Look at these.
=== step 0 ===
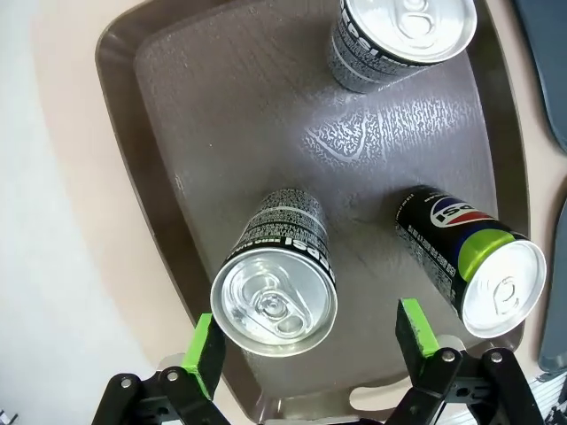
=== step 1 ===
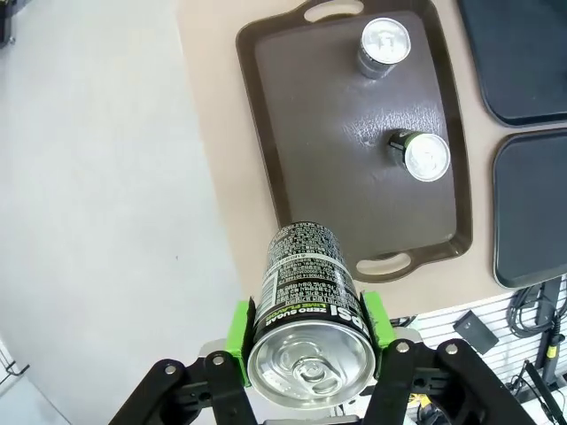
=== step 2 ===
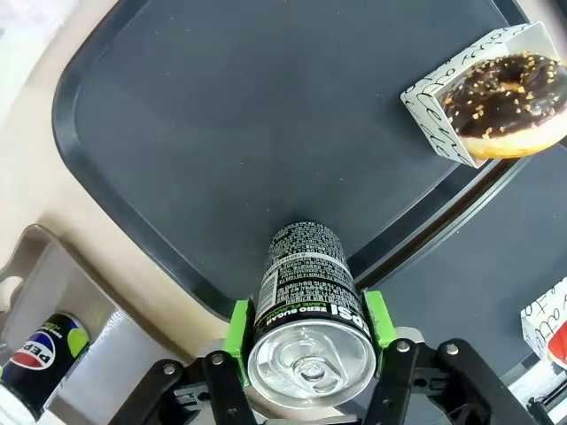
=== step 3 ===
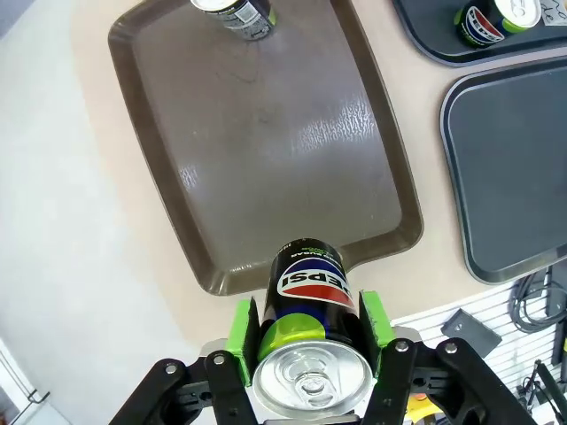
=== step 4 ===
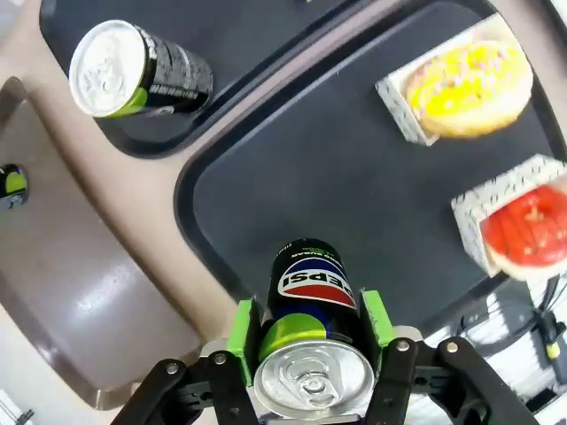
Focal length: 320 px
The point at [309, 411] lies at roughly five inches from the camera.
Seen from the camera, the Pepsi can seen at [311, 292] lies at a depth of six inches.
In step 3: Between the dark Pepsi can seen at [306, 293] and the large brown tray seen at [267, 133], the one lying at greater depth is the large brown tray.
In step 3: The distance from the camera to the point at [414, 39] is eleven inches.
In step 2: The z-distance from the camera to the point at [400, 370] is three inches.
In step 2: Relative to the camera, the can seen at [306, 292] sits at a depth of five inches.
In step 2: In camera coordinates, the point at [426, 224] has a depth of nine inches.
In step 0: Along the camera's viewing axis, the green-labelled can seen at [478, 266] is five inches out.
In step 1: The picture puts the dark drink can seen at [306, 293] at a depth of five inches.
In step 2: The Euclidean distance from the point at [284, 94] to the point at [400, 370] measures seven inches.
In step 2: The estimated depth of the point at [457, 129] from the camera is six inches.
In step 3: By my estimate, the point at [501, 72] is eleven inches from the camera.
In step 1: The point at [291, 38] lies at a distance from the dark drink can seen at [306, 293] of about sixteen inches.
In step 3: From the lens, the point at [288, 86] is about thirteen inches away.
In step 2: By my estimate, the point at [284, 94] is eight inches from the camera.
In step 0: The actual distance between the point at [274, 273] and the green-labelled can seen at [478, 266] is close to three inches.
